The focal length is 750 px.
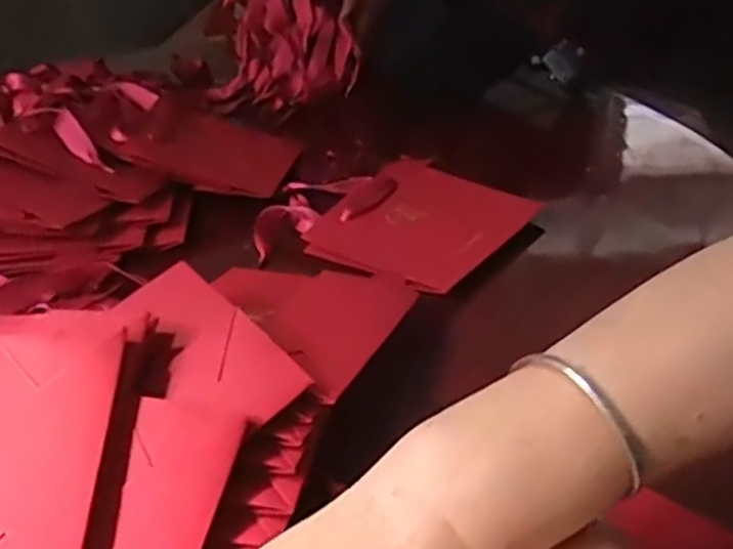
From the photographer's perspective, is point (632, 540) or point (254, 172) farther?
point (254, 172)

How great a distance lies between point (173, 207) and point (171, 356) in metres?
0.28

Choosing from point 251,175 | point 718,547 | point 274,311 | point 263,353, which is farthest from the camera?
point 251,175

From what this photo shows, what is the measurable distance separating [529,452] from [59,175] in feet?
1.74

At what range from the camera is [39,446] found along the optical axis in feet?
1.12

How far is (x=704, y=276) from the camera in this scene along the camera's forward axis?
0.859 ft

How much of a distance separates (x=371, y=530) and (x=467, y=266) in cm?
31.4

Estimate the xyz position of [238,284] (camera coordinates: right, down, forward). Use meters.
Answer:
(-0.089, 0.007, 0.515)

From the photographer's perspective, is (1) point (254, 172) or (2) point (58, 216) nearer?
(2) point (58, 216)

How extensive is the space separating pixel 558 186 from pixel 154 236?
58.9 centimetres

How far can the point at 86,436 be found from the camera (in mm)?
340

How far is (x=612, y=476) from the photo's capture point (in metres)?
0.24

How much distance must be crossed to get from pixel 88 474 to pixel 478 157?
79.1cm

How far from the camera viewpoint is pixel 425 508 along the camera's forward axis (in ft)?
0.80

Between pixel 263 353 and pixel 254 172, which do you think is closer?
pixel 263 353

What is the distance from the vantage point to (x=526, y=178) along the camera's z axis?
40.45 inches

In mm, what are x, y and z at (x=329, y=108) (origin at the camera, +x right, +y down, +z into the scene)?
(-46, -204, 915)

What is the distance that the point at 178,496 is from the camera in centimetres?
33.4

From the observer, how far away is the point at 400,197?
630mm

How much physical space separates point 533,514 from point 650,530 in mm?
135

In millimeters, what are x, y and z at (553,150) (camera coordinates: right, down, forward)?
(239, -159, 951)

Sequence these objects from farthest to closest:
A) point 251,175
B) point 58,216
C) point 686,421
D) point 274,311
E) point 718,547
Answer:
1. point 251,175
2. point 58,216
3. point 274,311
4. point 718,547
5. point 686,421

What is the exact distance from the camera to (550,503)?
0.788 feet
